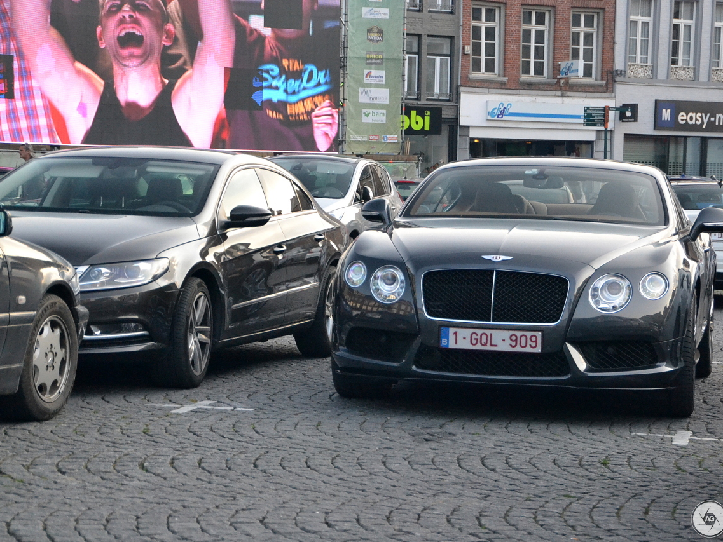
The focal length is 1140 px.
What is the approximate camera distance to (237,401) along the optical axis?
680 centimetres

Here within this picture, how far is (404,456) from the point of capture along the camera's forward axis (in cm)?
536

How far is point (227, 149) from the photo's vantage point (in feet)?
117

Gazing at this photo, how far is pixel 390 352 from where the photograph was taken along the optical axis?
20.8 ft

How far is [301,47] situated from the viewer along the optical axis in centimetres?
3544

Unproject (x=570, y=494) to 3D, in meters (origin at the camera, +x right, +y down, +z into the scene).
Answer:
(0.85, 0.91, 4.66)

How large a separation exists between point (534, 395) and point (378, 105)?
31.8 m

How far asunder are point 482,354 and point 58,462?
90.1 inches

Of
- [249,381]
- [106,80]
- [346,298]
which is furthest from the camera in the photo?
[106,80]

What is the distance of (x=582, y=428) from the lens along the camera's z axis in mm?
6124

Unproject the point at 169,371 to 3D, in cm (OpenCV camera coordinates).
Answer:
(-118, 62, 704)

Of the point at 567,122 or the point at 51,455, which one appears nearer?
the point at 51,455

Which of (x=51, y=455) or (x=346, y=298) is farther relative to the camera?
(x=346, y=298)

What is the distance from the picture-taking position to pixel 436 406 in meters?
6.72

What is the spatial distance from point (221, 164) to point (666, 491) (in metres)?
4.49

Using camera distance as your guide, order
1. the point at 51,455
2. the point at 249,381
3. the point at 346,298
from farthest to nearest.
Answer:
the point at 249,381 > the point at 346,298 > the point at 51,455

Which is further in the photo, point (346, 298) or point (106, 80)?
point (106, 80)

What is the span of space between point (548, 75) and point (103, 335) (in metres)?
39.2

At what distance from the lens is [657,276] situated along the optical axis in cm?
616

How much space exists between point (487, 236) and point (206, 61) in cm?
2966

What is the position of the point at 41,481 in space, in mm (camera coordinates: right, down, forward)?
(-1317, 865, 4723)

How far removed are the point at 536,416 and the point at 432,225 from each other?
1.37m

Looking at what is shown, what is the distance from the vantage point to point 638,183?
7.59 m
